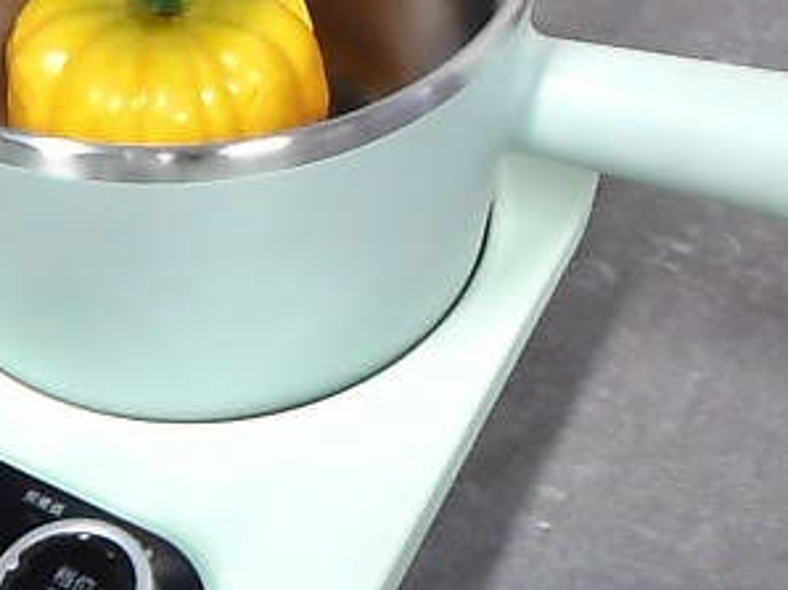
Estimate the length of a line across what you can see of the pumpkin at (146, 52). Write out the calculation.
Real span ≈ 7.7 cm
Opposite edges: (5, 62), (319, 40)
Span in the image = √((319 − 5)² + (62 − 40)²) = 315 px
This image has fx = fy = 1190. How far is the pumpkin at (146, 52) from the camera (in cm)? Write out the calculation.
Depth = focal length × real span / span in the image = 1190 × 7.7 / 315 = 29.1 cm
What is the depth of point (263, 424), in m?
0.280
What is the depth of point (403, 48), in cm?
30.8
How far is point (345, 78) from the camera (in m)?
0.322
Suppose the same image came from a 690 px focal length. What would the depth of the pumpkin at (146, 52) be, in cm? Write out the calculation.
Depth = focal length × real span / span in the image = 690 × 7.7 / 315 = 16.9 cm
